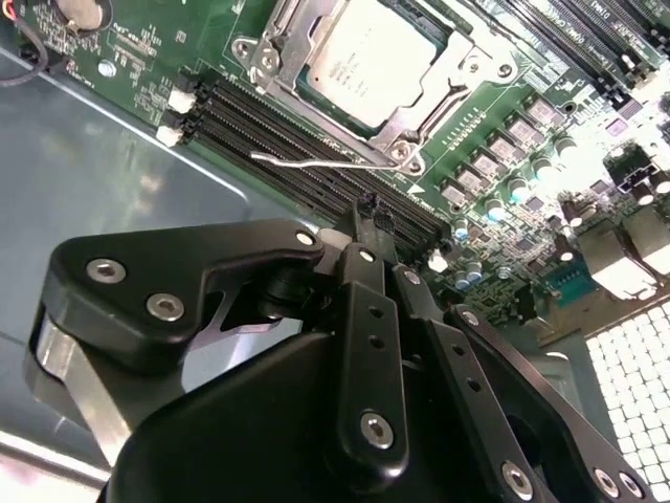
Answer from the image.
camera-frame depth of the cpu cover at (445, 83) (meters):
0.17
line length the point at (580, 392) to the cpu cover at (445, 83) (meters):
0.15
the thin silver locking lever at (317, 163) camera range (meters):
0.20
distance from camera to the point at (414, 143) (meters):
0.19
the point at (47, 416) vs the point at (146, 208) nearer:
point at (47, 416)
